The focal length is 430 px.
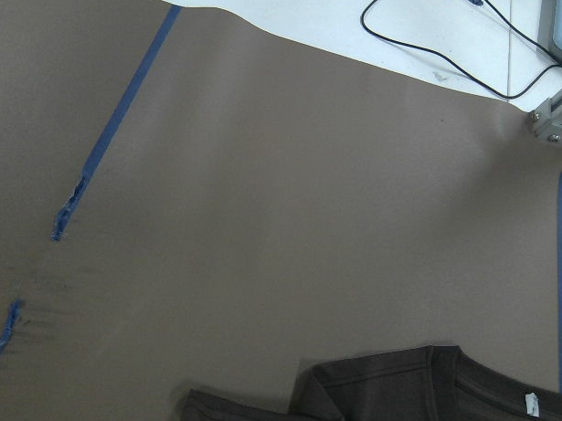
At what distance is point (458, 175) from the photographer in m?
0.383

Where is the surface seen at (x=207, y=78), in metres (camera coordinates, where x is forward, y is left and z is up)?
(0.387, 0.067, 0.120)

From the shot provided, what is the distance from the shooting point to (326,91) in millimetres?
400

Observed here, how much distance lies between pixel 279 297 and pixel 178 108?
0.607 feet

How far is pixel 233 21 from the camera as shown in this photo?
418mm

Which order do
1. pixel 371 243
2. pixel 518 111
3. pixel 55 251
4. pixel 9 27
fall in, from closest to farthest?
pixel 55 251
pixel 371 243
pixel 9 27
pixel 518 111

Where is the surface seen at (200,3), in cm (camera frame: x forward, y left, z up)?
(56.2, 10.7, 27.5)

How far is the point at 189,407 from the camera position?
0.914 ft

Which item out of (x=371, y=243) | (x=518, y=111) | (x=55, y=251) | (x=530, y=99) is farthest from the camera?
(x=530, y=99)

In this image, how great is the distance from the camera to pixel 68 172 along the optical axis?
333mm

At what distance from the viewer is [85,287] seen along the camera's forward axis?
300 millimetres

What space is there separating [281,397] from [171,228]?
0.146 metres

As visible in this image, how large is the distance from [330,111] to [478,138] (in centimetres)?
14.3

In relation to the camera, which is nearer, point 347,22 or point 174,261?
point 174,261

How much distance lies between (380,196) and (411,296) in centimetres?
8.6

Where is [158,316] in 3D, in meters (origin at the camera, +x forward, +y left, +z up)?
(0.300, 0.086, -0.075)

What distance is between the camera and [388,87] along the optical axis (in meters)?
0.413

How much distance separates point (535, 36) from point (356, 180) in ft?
1.528

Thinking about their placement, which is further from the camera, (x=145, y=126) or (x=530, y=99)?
(x=530, y=99)

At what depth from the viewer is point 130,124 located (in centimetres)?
35.7

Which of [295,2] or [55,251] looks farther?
[295,2]

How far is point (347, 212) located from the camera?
0.353 meters

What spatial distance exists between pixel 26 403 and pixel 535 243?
0.404 metres
